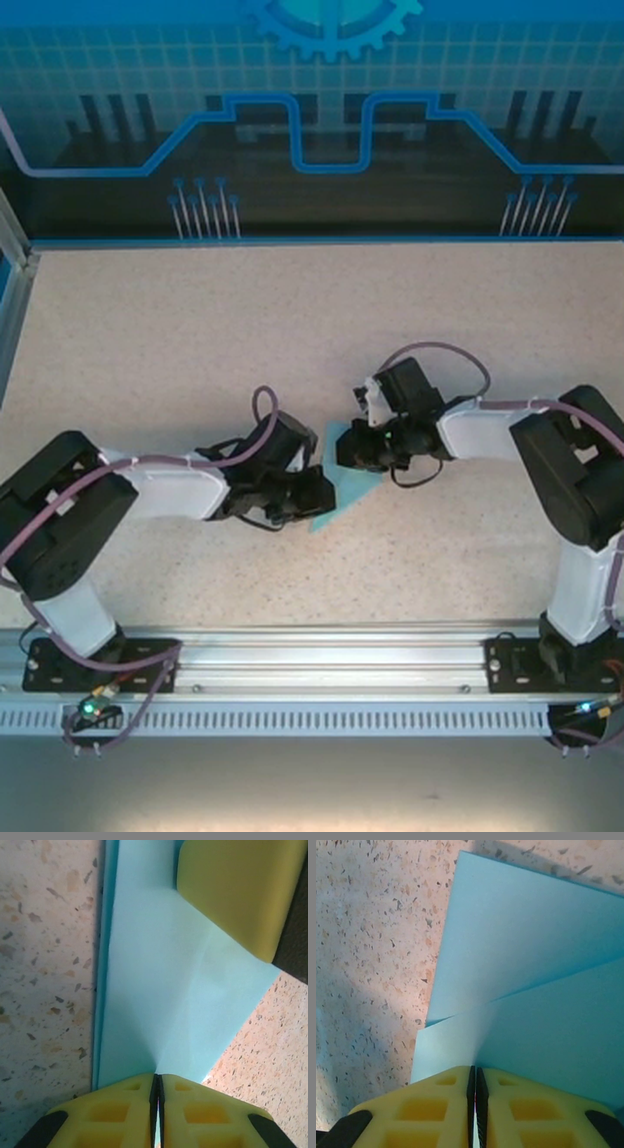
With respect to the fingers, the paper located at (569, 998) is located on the right.
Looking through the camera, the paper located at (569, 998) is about 7 centimetres away.
